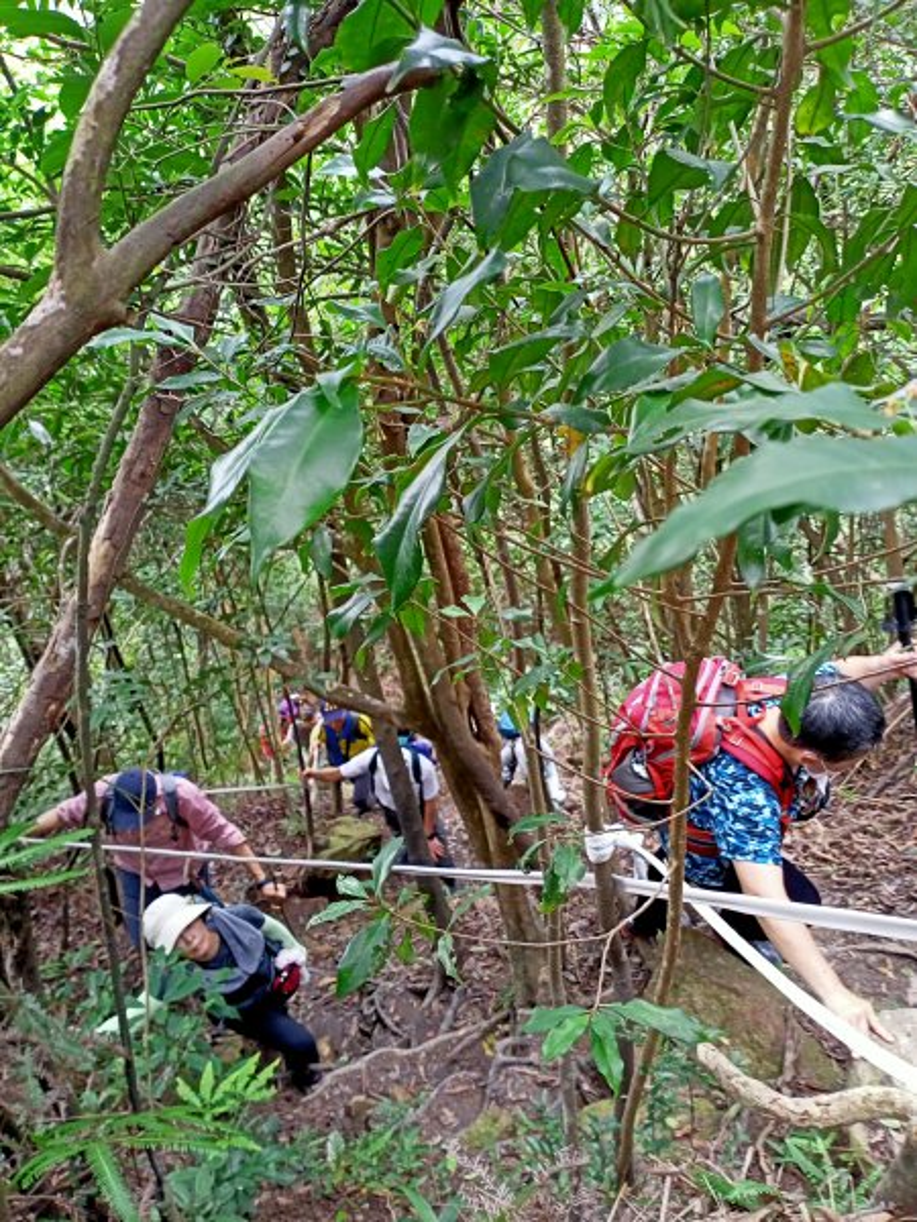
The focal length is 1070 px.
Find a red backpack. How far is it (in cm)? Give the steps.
Pixel: (708, 738)
Opposite edges: (606, 789), (785, 687)
Apparent size = sqrt((785 - 606)**2 + (789 - 687)**2) = 206 px
True size ~ 43.9 cm
Depth = focal length * true size / apparent size = 1070 * 43.9 / 206 = 228.0 cm
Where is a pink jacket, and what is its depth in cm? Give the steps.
Pixel: (164, 834)
Opposite edges: (58, 817), (243, 842)
Apparent size = sqrt((243 - 58)**2 + (842 - 817)**2) = 187 px
True size ~ 56.9 cm
Depth = focal length * true size / apparent size = 1070 * 56.9 / 187 = 325.6 cm
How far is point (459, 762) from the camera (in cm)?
275.8
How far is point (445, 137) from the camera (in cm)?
113.2
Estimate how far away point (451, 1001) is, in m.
3.294
